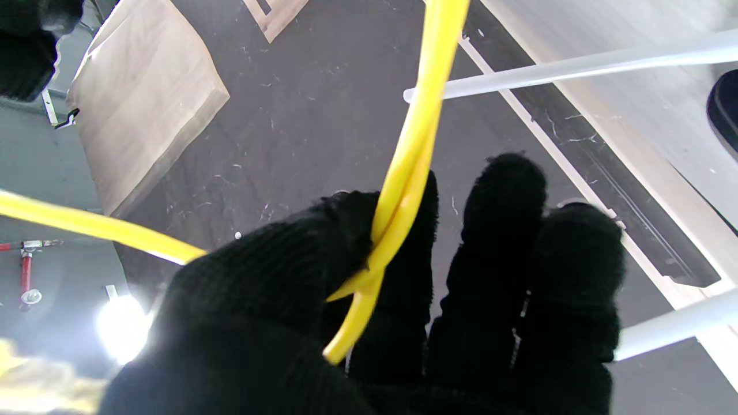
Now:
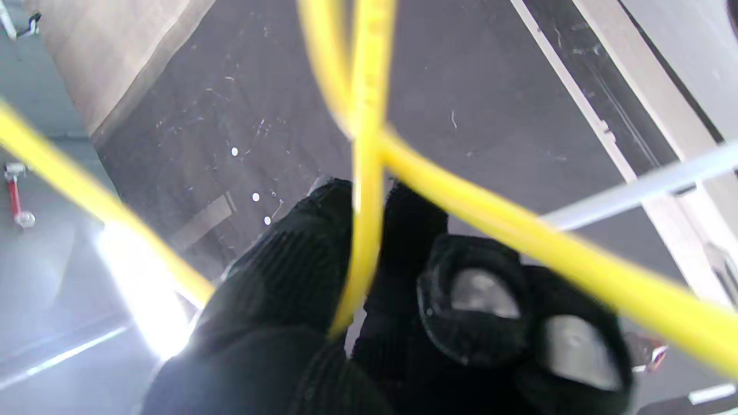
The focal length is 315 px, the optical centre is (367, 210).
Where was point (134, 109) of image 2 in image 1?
[147, 193]
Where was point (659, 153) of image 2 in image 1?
[677, 239]
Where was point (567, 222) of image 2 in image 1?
hidden
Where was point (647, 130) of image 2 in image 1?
[659, 216]
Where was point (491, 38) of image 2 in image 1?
[486, 129]
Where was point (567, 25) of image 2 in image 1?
[560, 115]
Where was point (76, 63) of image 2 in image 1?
[101, 152]
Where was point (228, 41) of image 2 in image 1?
[239, 133]
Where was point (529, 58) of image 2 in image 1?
[525, 147]
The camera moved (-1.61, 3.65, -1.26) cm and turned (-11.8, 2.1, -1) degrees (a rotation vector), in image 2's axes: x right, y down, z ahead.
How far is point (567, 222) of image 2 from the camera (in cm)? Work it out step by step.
Same point in image 1: hidden, so can't triangulate
Depth by eye: about 45.1 cm
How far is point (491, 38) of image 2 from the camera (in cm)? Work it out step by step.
Same point in image 1: (486, 129)
Lens distortion: small
With the camera's turn undone = (486, 129) rotated by (11.8, -2.1, 1) degrees = (484, 59)
Disparity in y = 59 - 38 = 21 px
Pixels from centre = 59 - 210 = -151 px
Depth = (focal length * move down - pixels from centre * move ahead) / disparity = (315 * 3.65 - (-151) * (-1.26)) / 21 = (1149.75 - 190.26) / 21 = 959.49 / 21 = 45.7 cm
